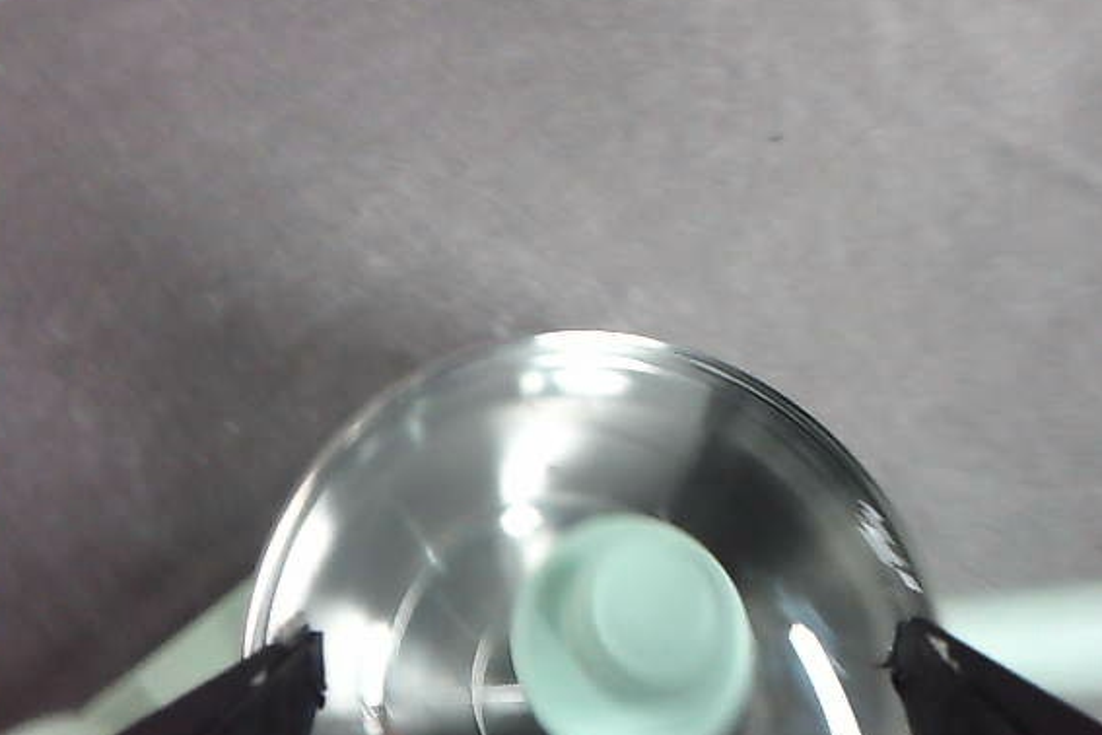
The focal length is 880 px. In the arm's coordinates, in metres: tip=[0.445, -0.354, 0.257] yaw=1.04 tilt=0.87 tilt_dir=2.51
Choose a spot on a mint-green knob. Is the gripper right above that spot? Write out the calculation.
Mint-green knob: pixel (628, 630)
Going straight down, the gripper lands at: (584, 727)
Gap right in the picture ≈ 0.006 m
Gap up in the picture ≈ 0.013 m
Picture right, in the arm's axes = (cos(yaw), sin(yaw)) = (cos(1.04), sin(1.04)) = (0.506, 0.862)
Picture up, in the arm's axes = (-sin(yaw), cos(yaw)) = (-0.862, 0.506)
Move = gap right × picture right + gap up × picture up = 0.006 × (0.506, 0.862) + 0.013 × (-0.862, 0.506) = (-0.008, 0.012) m
Goal = tip + move = (0.445, -0.354) + (-0.008, 0.012) = (0.437, -0.342) m
Length of the move = √((-0.008)² + 0.012²) = 0.014 m
Lined up (within 0.02 m)? 0.014 < 0.02, so yes
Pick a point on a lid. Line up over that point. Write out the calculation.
Lid: pixel (607, 588)
Going straight down, the gripper lands at: (584, 727)
Gap right in the picture ≈ 0.002 m
Gap up in the picture ≈ 0.021 m
Picture right, in the arm's axes = (cos(yaw), sin(yaw)) = (cos(1.04), sin(1.04)) = (0.506, 0.862)
Picture up, in the arm's axes = (-sin(yaw), cos(yaw)) = (-0.862, 0.506)
Move = gap right × picture right + gap up × picture up = 0.002 × (0.506, 0.862) + 0.021 × (-0.862, 0.506) = (-0.017, 0.012) m
Goal = tip + move = (0.445, -0.354) + (-0.017, 0.012) = (0.428, -0.342) m
Length of the move = √((-0.017)² + 0.012²) = 0.021 m
Lined up already (within 0.02 m)? 0.021 ≥ 0.02, so no
